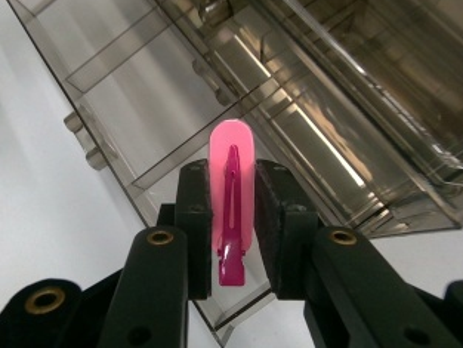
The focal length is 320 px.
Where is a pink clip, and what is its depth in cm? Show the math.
Pixel: (231, 148)
Opposite edges: (231, 120), (231, 285)
Apparent size = 285 - 120 = 165 px
Actual size: about 4.6 cm
Distance = focal length * actual size / apparent size = 320 * 4.6 / 165 = 8.9 cm
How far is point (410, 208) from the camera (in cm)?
9.2
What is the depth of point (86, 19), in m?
0.247
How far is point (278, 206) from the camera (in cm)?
7.5
